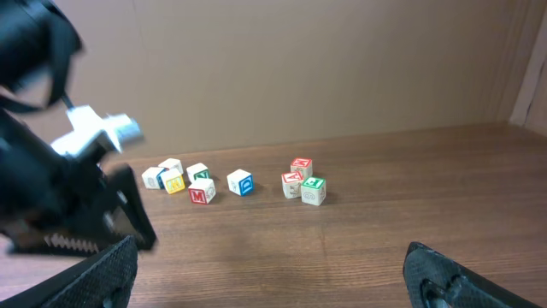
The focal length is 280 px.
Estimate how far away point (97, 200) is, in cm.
19.9
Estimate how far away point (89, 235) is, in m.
0.190
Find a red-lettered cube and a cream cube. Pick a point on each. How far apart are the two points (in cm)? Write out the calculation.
Red-lettered cube: at (301, 165), depth ≈ 47.5 cm
Cream cube: at (240, 178), depth ≈ 45.7 cm
Difference across the image ≈ 10.4 cm
Depth difference = 47.5 − 45.7 = 1.8 cm
Total distance = √(difference across the image² + depth difference²) = √(10.4² + 1.8²) = 10.6 cm
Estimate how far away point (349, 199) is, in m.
0.425
